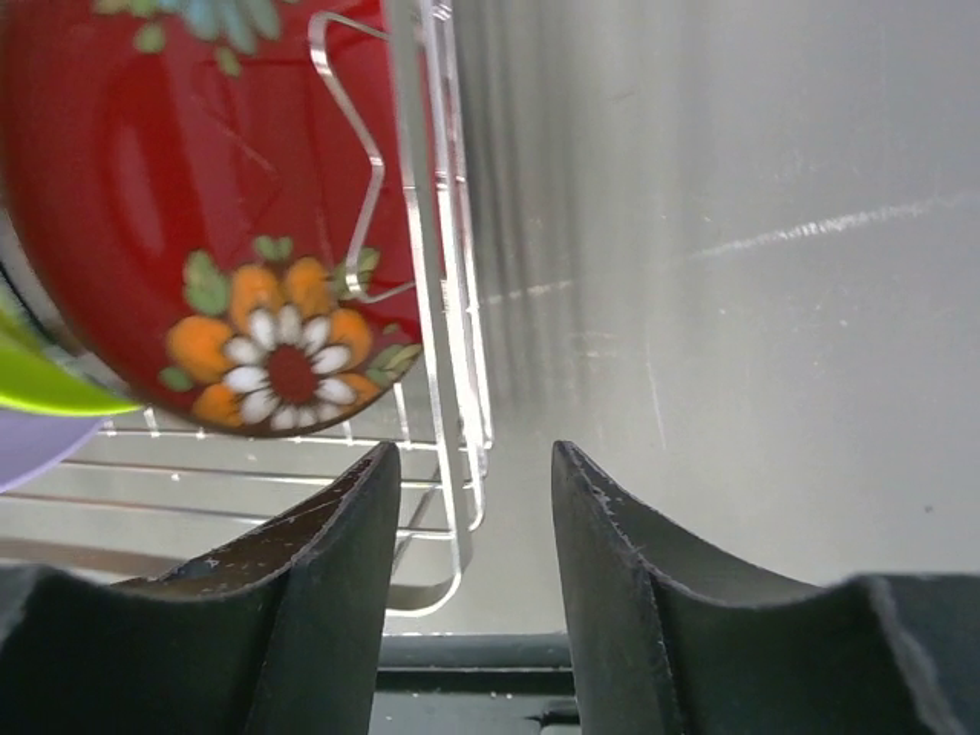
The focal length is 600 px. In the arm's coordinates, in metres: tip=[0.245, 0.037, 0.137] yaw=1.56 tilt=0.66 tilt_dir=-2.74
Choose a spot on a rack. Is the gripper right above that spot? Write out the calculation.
Rack: at (440, 391)
Going straight down, the gripper lands at: (564, 343)
Offset right in the picture ≈ -0.021 m
Offset up in the picture ≈ 0.005 m (measured parallel to the ground, though from here the point appears below the landing spot)
Picture right, in the arm's axes = (cos(yaw), sin(yaw)) = (cos(1.56), sin(1.56)) = (0.011, 1.000)
Picture up, in the arm's axes = (-sin(yaw), cos(yaw)) = (-1.000, 0.011)
Move = offset right * picture right + offset up * picture up = -0.021 * (0.011, 1.000) + 0.005 * (-1.000, 0.011) = (-0.005, -0.021) m
Goal = tip + move = (0.245, 0.037) + (-0.005, -0.021) = (0.240, 0.016) m
Distance to move = sqrt((-0.005)^2 + (-0.021)^2) = 0.022 m
Lined up (within 0.02 m)? 0.022 >= 0.02, so no
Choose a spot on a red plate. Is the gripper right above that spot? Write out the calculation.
Red plate: at (189, 169)
Going straight down, the gripper lands at: (564, 343)
Offset right in the picture ≈ -0.095 m
Offset up in the picture ≈ 0.069 m
Picture right, in the arm's axes = (cos(yaw), sin(yaw)) = (cos(1.56), sin(1.56)) = (0.011, 1.000)
Picture up, in the arm's axes = (-sin(yaw), cos(yaw)) = (-1.000, 0.011)
Move = offset right * picture right + offset up * picture up = -0.095 * (0.011, 1.000) + 0.069 * (-1.000, 0.011) = (-0.070, -0.094) m
Goal = tip + move = (0.245, 0.037) + (-0.070, -0.094) = (0.175, -0.057) m
Distance to move = sqrt((-0.070)^2 + (-0.094)^2) = 0.117 m
Lined up (within 0.02 m)? 0.117 >= 0.02, so no
